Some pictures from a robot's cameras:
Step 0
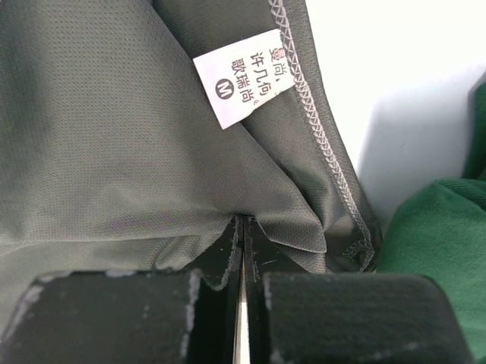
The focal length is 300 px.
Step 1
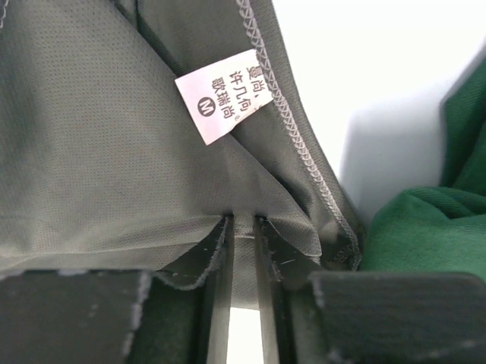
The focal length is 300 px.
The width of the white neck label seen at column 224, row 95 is 0.030 m.
